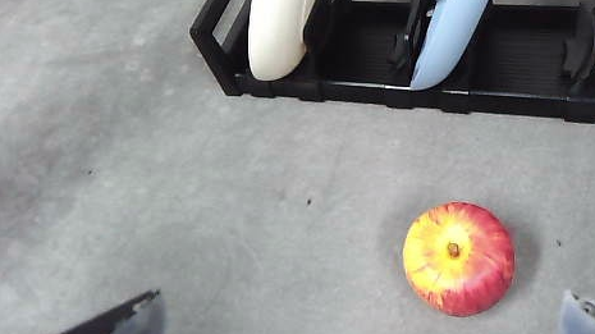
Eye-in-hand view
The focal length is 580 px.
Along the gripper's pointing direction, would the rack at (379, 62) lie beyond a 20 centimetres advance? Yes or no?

Yes

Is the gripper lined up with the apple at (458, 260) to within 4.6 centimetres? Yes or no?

No

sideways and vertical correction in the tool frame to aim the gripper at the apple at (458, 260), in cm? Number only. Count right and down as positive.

5.2, 9.4

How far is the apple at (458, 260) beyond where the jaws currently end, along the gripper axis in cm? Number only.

20.2

